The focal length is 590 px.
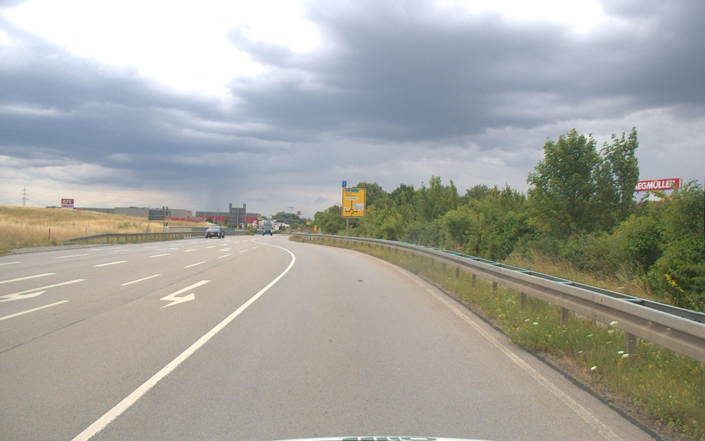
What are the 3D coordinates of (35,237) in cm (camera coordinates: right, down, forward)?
(-2312, 141, 4245)

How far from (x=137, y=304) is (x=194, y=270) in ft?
27.9

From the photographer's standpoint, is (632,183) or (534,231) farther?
(534,231)

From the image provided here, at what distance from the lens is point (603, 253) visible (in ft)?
57.0

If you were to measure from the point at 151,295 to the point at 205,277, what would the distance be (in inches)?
171

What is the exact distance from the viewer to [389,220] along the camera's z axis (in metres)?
52.3

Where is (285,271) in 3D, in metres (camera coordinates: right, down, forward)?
(-2.37, 1.68, 19.35)

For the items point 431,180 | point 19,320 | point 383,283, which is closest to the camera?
point 19,320

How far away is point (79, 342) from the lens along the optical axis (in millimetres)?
7656

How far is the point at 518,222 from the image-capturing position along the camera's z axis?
82.5 ft

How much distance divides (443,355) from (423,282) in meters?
8.80

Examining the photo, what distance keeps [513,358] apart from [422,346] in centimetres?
119

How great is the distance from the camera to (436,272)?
16946 millimetres

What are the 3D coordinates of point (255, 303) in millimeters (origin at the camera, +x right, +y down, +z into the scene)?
(-1998, 1595, 11544)

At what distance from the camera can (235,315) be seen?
32.5ft

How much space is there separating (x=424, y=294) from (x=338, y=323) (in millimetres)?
4128

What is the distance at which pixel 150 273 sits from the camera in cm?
1831

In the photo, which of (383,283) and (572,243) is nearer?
(383,283)

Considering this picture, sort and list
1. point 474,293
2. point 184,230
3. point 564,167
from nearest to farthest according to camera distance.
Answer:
point 474,293 < point 564,167 < point 184,230

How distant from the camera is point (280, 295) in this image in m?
12.8

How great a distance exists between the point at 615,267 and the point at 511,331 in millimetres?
11232

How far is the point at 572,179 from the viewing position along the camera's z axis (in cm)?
2148
